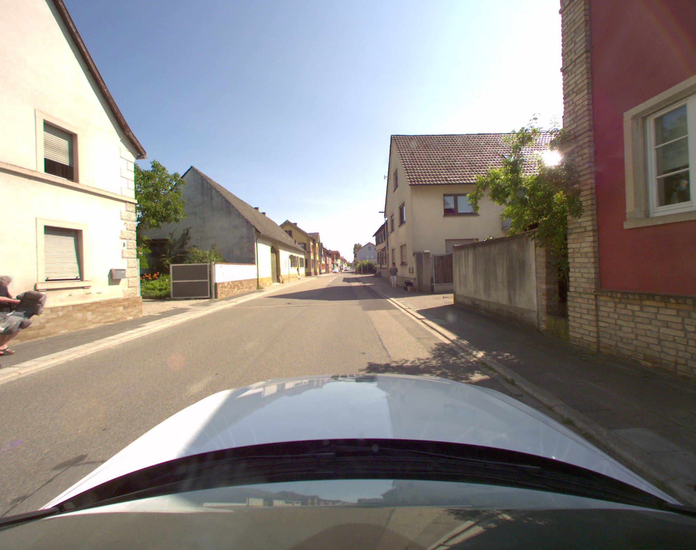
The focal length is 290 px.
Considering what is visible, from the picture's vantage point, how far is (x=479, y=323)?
690 cm

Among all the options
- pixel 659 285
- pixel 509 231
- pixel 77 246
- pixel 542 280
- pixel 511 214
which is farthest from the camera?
pixel 77 246

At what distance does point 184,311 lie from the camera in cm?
1119

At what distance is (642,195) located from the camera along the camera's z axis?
3771 millimetres

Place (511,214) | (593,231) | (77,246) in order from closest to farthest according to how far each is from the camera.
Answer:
1. (593,231)
2. (511,214)
3. (77,246)

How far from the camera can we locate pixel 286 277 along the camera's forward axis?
3339cm

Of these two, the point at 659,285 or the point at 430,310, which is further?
the point at 430,310

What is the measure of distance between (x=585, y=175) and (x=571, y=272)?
5.02ft

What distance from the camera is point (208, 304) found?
1357 cm

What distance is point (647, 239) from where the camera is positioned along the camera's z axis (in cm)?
363

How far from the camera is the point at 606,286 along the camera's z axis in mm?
4244

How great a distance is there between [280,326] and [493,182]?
19.8 ft

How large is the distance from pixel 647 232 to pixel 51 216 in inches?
475

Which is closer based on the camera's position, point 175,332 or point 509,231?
point 509,231

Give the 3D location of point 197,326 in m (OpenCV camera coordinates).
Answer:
(-4.30, 1.45, 8.22)

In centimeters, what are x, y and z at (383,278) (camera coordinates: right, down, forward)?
(401, 38, 3193)

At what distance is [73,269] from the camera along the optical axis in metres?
7.92

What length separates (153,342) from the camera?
262 inches

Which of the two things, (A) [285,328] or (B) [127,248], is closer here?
(A) [285,328]

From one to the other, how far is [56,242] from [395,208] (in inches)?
699

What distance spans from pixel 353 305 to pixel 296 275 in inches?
1187

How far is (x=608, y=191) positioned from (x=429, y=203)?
12.4 metres

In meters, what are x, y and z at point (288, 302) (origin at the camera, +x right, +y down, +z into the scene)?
(-2.76, 1.25, 13.20)
